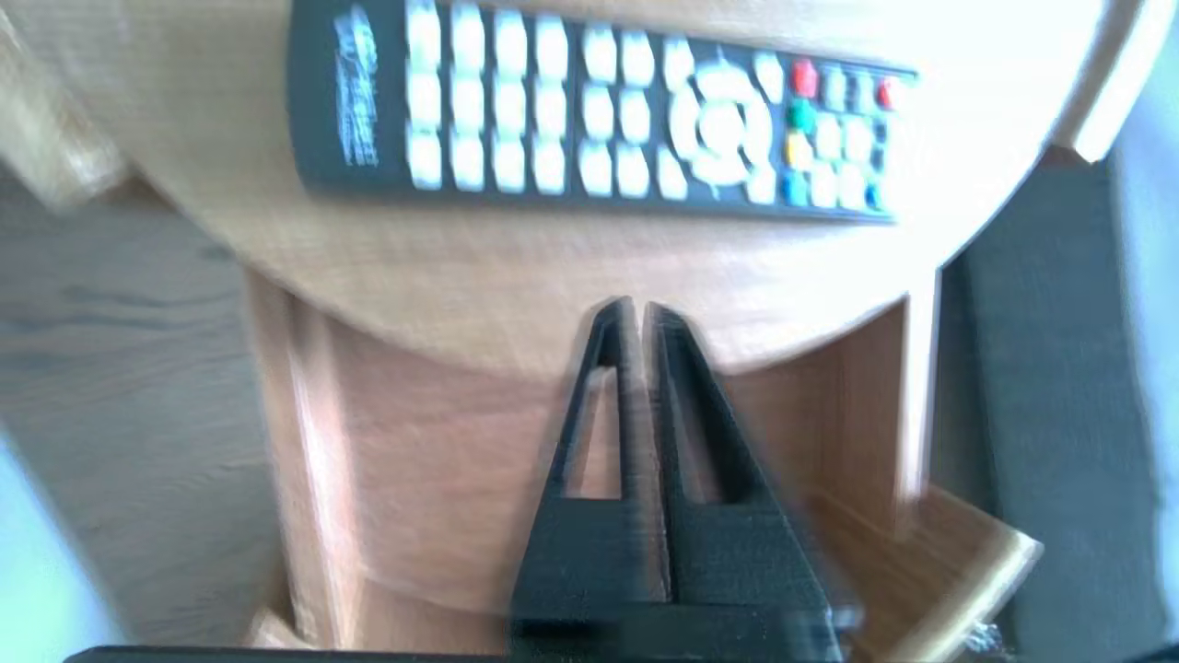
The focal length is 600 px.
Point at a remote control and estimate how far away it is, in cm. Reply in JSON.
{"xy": [484, 104], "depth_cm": 15.7}
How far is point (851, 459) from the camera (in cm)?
31.8
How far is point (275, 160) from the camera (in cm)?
16.2
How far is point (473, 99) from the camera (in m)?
0.16
